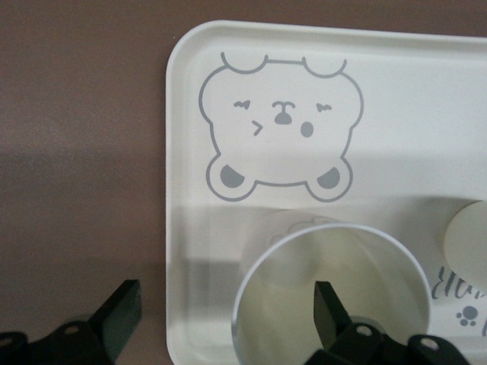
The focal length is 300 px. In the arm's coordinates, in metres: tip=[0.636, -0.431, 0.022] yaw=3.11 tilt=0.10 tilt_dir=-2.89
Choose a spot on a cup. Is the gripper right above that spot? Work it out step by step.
Cup: at (294, 249)
Going straight down, the gripper lands at: (227, 297)
Offset right in the image ~ 0.044 m
Offset up in the image ~ 0.019 m
Image right, in the arm's axes = (cos(yaw), sin(yaw)) = (cos(3.11), sin(3.11)) = (-1.000, 0.032)
Image up, in the arm's axes = (-sin(yaw), cos(yaw)) = (-0.032, -1.000)
Move = offset right * image right + offset up * image up = 0.044 * (-1.000, 0.032) + 0.019 * (-0.032, -1.000) = (-0.045, -0.018) m
Goal = tip + move = (0.636, -0.431) + (-0.045, -0.018) = (0.591, -0.449) m
Length of the move = sqrt((-0.045)**2 + (-0.018)**2) = 0.048 m
Lined up (within 0.02 m)? 0.048 >= 0.02, so no
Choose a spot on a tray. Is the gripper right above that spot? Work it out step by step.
Tray: at (352, 125)
Going straight down, the gripper lands at: (227, 297)
Offset right in the image ~ 0.083 m
Offset up in the image ~ 0.098 m
Image right, in the arm's axes = (cos(yaw), sin(yaw)) = (cos(3.11), sin(3.11)) = (-1.000, 0.032)
Image up, in the arm's axes = (-sin(yaw), cos(yaw)) = (-0.032, -1.000)
Move = offset right * image right + offset up * image up = 0.083 * (-1.000, 0.032) + 0.098 * (-0.032, -1.000) = (-0.086, -0.095) m
Goal = tip + move = (0.636, -0.431) + (-0.086, -0.095) = (0.550, -0.526) m
Length of the move = sqrt((-0.086)**2 + (-0.095)**2) = 0.128 m
Lined up (within 0.02 m)? 0.128 >= 0.02, so no
